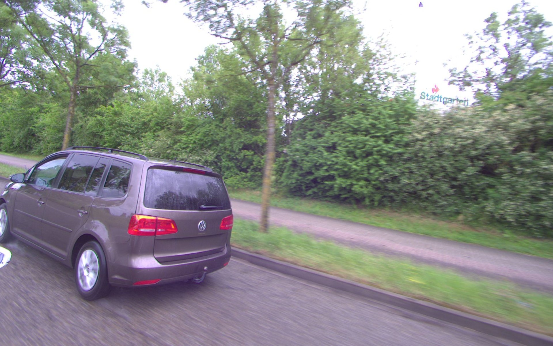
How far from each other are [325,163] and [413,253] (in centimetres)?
672

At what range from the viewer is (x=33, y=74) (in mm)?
15900

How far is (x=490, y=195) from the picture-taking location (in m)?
10.1

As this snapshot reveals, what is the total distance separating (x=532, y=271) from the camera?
21.2 ft

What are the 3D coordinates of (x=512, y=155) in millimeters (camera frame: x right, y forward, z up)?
(8497, 10287, 881)

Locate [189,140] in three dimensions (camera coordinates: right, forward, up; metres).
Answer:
(-5.45, 17.52, 2.38)

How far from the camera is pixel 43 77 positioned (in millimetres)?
16258

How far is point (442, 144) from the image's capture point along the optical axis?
1062 centimetres

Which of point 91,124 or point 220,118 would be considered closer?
point 220,118

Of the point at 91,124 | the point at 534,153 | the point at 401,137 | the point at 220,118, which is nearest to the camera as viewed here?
the point at 534,153

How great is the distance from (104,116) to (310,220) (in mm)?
23509

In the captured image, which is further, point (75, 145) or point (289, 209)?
point (75, 145)

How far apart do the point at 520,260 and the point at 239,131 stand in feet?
41.9

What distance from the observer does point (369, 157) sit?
11.6m

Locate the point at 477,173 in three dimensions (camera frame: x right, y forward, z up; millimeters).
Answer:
(7384, 10497, 255)

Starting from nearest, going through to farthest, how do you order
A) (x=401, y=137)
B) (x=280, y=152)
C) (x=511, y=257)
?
(x=511, y=257) → (x=401, y=137) → (x=280, y=152)

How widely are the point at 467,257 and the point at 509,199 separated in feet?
15.3

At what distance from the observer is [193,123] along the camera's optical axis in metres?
18.3

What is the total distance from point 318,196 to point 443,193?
5.23 m

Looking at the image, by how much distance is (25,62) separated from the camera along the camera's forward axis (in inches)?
647

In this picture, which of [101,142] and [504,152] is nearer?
[504,152]

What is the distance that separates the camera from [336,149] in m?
13.7

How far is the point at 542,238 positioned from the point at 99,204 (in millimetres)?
12435
